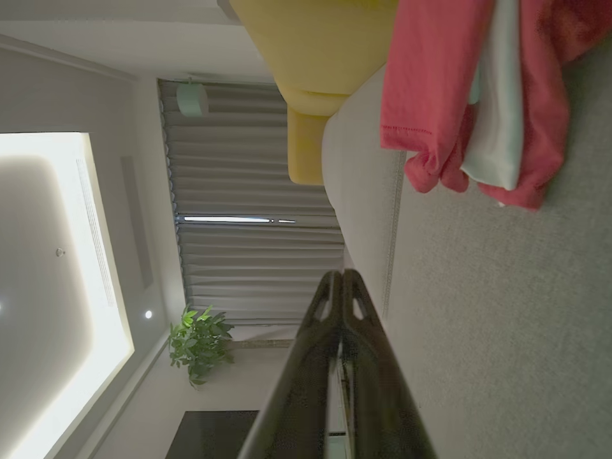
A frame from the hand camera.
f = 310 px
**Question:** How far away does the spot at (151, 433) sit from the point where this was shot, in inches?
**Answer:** The depth is 109.6 in.

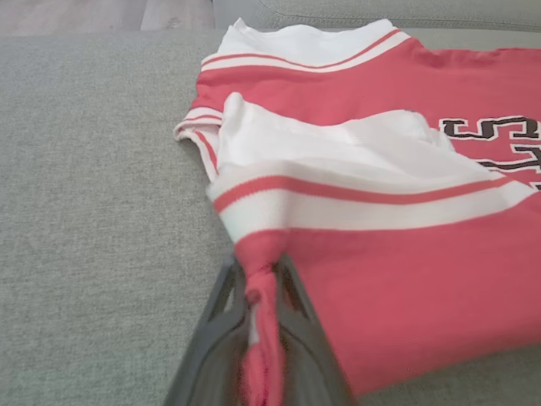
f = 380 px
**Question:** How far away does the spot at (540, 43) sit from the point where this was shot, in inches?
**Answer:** The depth is 15.4 in.

